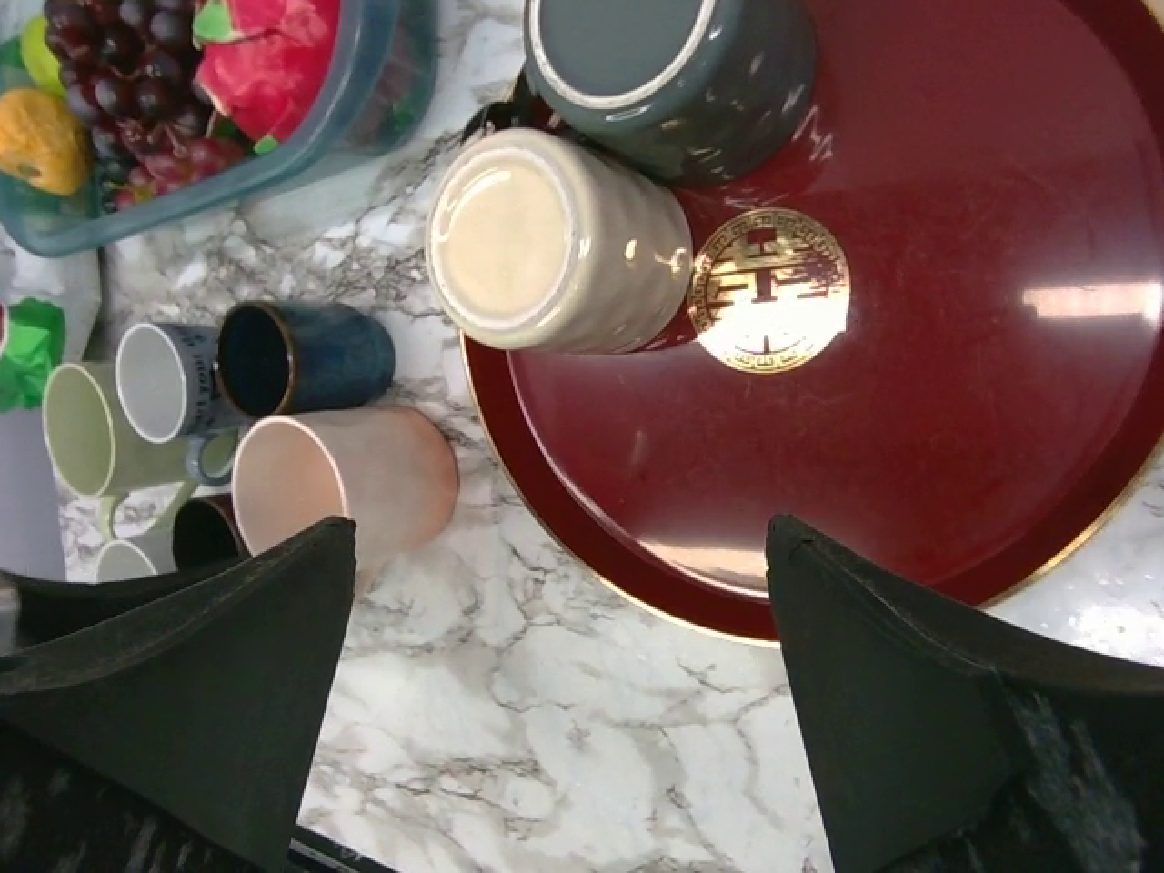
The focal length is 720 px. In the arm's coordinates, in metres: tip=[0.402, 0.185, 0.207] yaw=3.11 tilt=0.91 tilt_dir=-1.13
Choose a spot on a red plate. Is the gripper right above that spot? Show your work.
Red plate: pixel (959, 408)
Going straight down, the gripper lands at: (791, 447)
Offset right in the picture ≈ 0.065 m
Offset up in the picture ≈ 0.018 m
Picture right, in the arm's axes = (cos(yaw), sin(yaw)) = (cos(3.11), sin(3.11)) = (-1.000, 0.032)
Picture up, in the arm's axes = (-sin(yaw), cos(yaw)) = (-0.032, -1.000)
Move = offset right · picture right + offset up · picture up = 0.065 · (-1.000, 0.032) + 0.018 · (-0.032, -1.000) = (-0.066, -0.016) m
Goal = tip + move = (0.402, 0.185) + (-0.066, -0.016) = (0.336, 0.169) m
Length of the move = √((-0.066)² + (-0.016)²) = 0.068 m
Lined up (within 0.02 m)? 0.068 ≥ 0.02, so no
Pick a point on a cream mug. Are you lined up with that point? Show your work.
Cream mug: pixel (555, 250)
Going straight down, the gripper lands at: (791, 447)
Offset right in the picture ≈ -0.063 m
Offset up in the picture ≈ 0.078 m
Picture right, in the arm's axes = (cos(yaw), sin(yaw)) = (cos(3.11), sin(3.11)) = (-1.000, 0.032)
Picture up, in the arm's axes = (-sin(yaw), cos(yaw)) = (-0.032, -1.000)
Move = offset right · picture right + offset up · picture up = -0.063 · (-1.000, 0.032) + 0.078 · (-0.032, -1.000) = (0.061, -0.080) m
Goal = tip + move = (0.402, 0.185) + (0.061, -0.080) = (0.463, 0.105) m
Length of the move = √(0.061² + (-0.080)²) = 0.101 m
Lined up (within 0.02 m)? 0.101 ≥ 0.02, so no
